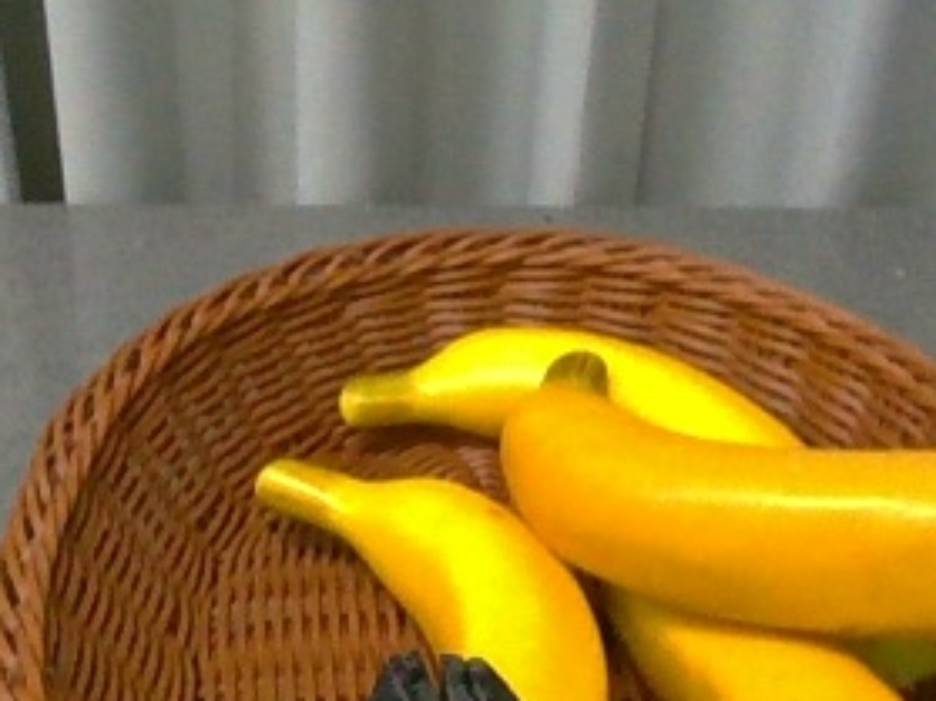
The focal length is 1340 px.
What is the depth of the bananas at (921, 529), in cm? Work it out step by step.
True size ~ 4.1 cm
Edges: (911, 637), (929, 450)
Size in the image = sqrt((929 - 911)**2 + (637 - 450)**2) = 188 px
Depth = focal length * true size / size in the image = 1340 * 4.1 / 188 = 29.2 cm
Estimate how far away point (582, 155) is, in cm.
64.6
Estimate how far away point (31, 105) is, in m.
0.649
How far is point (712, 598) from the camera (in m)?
0.309
